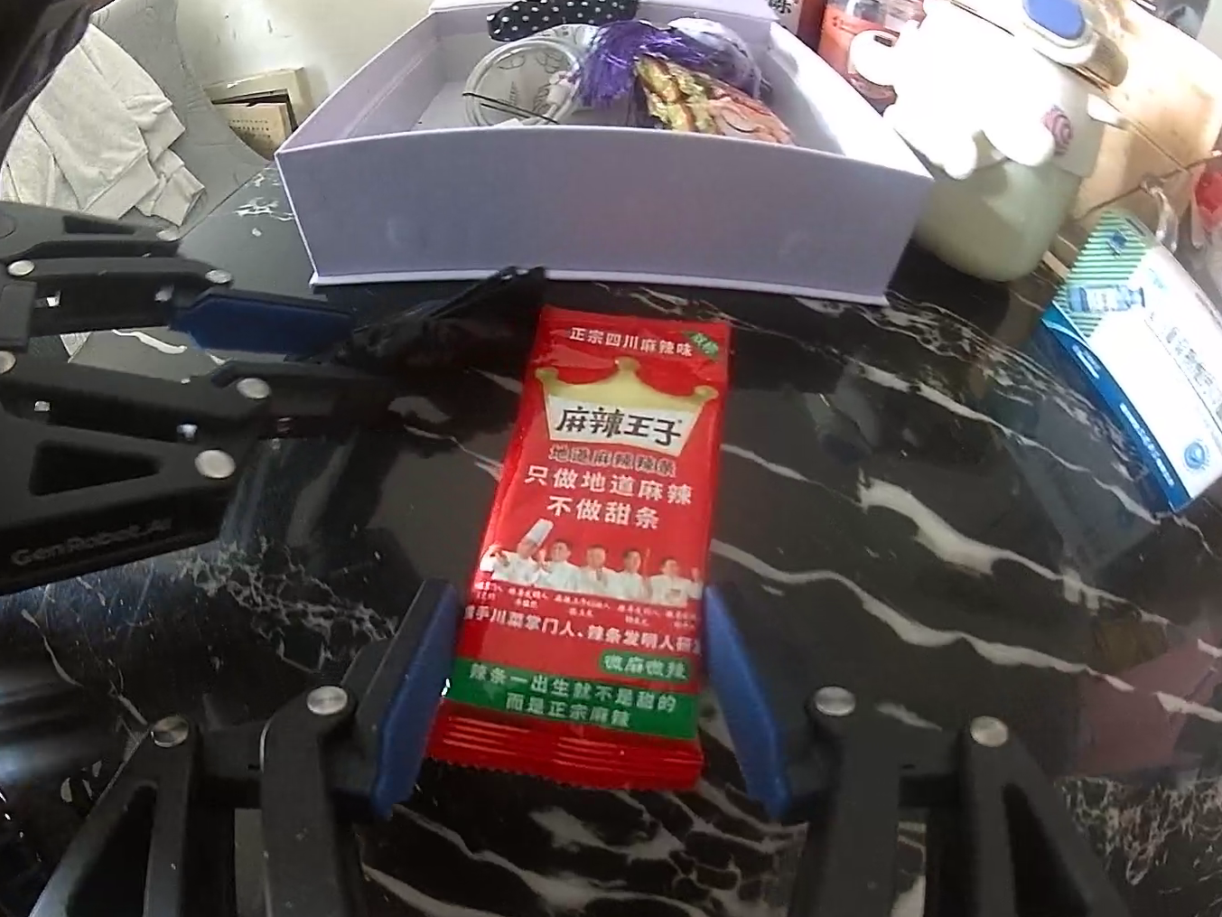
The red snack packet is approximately fifty-four millimetres in width.
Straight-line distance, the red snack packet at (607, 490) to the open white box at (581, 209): ninety-five millimetres.
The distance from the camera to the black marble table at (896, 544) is one hundred thirty-eight millimetres.
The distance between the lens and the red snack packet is one hundred thirty-six millimetres.
